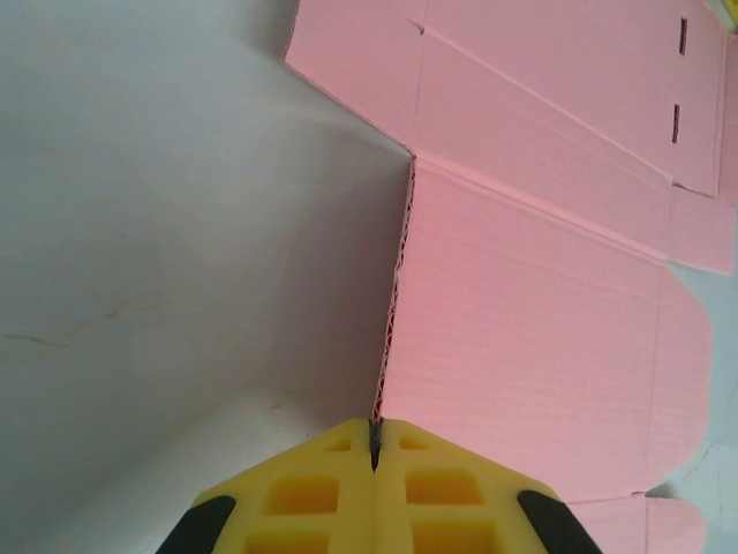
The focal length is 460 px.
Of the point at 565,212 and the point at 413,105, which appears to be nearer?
the point at 413,105

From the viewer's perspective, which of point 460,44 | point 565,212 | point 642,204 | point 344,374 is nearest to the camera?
point 344,374

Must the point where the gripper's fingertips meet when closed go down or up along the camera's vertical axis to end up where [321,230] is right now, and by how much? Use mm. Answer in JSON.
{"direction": "up", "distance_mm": 47}

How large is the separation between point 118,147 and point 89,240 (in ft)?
0.07

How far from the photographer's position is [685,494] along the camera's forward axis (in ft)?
0.69

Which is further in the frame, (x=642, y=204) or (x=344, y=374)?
(x=642, y=204)

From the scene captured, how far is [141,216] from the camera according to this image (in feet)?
0.31

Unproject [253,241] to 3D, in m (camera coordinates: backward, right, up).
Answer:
(-0.107, -0.028, 0.008)

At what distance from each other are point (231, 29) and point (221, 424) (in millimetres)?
92

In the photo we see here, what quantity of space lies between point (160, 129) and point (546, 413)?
0.478ft

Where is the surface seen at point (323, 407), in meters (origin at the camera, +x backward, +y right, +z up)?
(-0.116, -0.012, -0.034)

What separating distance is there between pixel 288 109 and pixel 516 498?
9.7 cm

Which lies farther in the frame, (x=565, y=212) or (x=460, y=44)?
(x=565, y=212)

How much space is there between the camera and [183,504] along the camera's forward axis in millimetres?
98

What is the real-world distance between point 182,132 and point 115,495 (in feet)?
0.25

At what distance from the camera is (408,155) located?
132 millimetres

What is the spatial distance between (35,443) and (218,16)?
3.86 inches

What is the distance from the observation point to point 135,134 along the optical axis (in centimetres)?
9.5

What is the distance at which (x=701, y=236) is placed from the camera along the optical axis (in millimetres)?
221

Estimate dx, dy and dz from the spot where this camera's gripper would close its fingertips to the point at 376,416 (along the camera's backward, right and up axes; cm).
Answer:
(-3.0, 0.0, -0.3)

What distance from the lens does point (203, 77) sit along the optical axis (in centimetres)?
10.2

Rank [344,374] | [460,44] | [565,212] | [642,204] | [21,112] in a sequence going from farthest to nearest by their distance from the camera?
[642,204] > [565,212] > [460,44] > [344,374] > [21,112]

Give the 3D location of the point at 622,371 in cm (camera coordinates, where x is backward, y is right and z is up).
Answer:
(-18.2, 10.2, -3.8)

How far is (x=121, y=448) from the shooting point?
9.2 centimetres

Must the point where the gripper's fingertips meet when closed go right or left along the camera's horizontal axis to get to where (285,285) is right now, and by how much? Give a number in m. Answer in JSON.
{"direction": "left", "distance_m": 0.022}

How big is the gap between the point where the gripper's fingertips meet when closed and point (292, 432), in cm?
2.7

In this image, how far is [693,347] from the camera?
214 mm
